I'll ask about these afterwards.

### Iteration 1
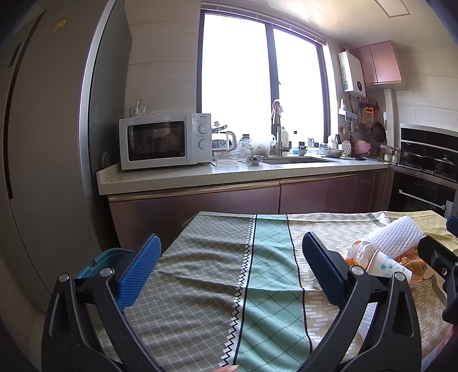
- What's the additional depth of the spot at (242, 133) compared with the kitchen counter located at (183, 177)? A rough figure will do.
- Approx. 29 inches
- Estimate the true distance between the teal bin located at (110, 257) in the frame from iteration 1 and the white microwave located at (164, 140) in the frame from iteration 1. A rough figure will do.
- Approx. 22 inches

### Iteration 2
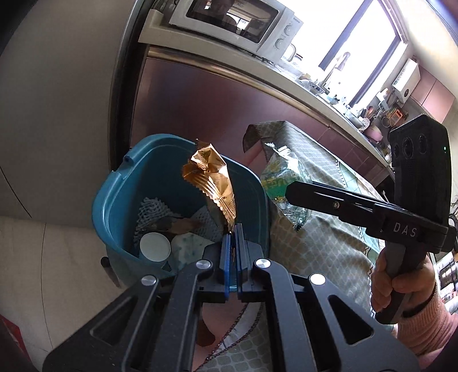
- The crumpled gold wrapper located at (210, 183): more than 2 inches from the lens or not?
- Yes
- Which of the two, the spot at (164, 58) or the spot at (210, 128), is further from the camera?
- The spot at (210, 128)
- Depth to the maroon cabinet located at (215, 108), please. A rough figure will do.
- Approx. 18 inches

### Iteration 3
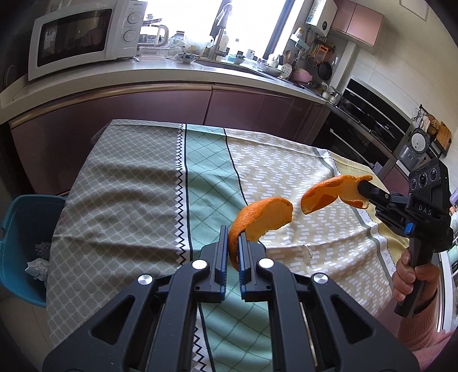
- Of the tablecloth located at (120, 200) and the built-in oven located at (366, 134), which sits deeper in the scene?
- The built-in oven
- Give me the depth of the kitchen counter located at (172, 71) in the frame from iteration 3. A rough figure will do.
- Approx. 17 inches
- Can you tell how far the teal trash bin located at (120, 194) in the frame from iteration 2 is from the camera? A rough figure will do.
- Approx. 7 inches
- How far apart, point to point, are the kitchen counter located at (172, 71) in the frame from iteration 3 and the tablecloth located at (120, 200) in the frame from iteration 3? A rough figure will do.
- Approx. 18 inches
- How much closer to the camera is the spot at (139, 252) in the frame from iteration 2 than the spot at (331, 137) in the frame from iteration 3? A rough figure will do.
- 50 inches
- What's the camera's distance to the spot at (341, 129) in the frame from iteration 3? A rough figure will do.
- Approx. 56 inches
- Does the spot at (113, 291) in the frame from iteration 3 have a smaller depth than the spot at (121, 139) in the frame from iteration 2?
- Yes
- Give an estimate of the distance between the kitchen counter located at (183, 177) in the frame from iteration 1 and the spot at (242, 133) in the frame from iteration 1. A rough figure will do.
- Approx. 34 inches
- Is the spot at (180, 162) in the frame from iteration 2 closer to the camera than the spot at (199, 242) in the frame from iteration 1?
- Yes
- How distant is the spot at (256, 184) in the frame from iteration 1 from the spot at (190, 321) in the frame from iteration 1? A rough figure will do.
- Approx. 24 inches
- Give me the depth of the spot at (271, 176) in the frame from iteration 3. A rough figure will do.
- Approx. 13 inches
